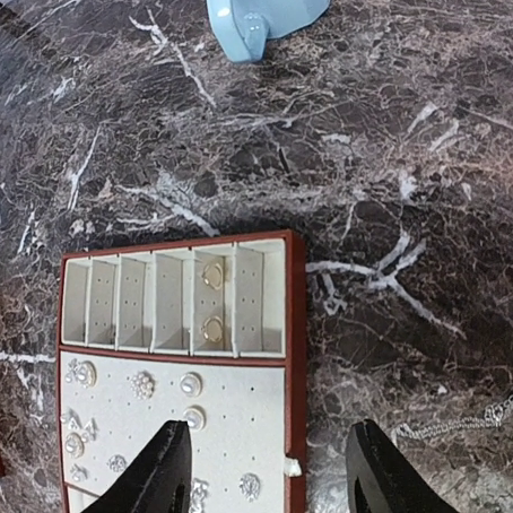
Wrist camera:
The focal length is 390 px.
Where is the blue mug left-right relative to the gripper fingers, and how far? 0.5 cm to the left.
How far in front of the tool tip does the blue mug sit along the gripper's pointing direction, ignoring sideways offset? 17.8 cm.
